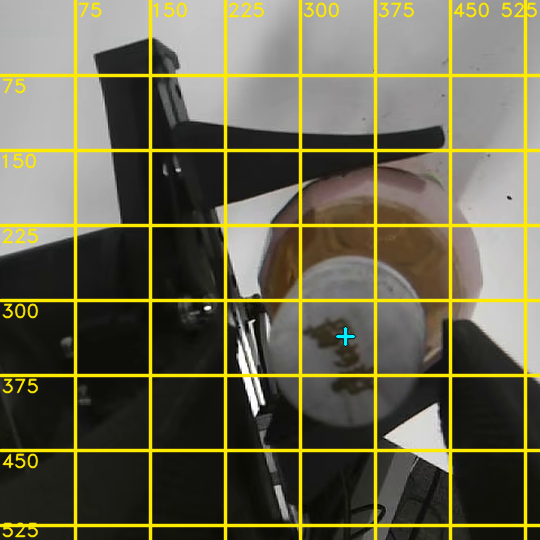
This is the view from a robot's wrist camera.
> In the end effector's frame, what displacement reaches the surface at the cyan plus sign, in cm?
Looks like 0.0 cm right, 2.5 cm up and 2.6 cm back.
